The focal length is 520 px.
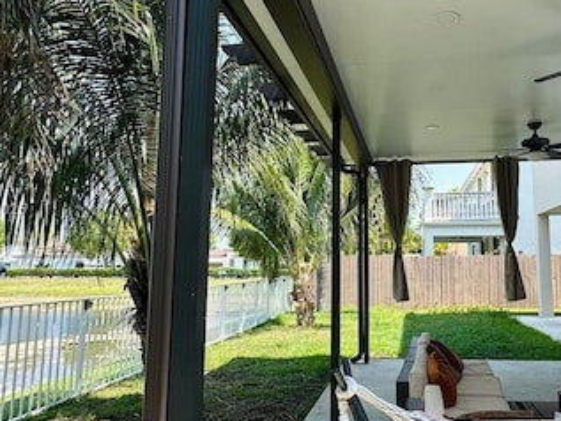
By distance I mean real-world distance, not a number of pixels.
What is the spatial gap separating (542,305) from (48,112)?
1136cm

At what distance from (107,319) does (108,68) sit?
3225 mm

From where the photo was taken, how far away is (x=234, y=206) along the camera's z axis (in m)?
9.50

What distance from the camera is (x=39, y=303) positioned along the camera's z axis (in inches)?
210

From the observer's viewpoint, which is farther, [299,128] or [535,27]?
[299,128]

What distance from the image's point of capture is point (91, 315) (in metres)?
6.12

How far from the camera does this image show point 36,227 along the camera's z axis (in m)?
4.68

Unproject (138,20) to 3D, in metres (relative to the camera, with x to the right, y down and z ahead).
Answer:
(-0.99, -1.38, 4.01)

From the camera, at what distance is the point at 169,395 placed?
1.60m

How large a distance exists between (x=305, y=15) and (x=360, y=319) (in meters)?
5.09

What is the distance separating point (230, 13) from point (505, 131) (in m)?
4.13

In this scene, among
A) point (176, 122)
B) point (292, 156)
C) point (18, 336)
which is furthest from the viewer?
point (292, 156)

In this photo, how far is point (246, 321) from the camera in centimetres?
1158

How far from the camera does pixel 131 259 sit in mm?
5102

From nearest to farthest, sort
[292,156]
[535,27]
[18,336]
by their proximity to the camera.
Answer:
[535,27]
[18,336]
[292,156]

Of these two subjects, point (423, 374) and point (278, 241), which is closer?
point (423, 374)

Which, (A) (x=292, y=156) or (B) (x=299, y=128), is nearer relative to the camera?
(B) (x=299, y=128)

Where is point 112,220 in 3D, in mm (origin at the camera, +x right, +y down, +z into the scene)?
(-1457, 89, 5015)

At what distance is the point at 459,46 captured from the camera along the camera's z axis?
364 cm

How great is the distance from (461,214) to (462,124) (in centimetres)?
1201

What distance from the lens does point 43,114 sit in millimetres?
3886

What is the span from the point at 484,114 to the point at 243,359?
5051 millimetres

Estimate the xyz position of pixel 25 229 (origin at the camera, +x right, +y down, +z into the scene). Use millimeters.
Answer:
(-2008, 152, 4646)
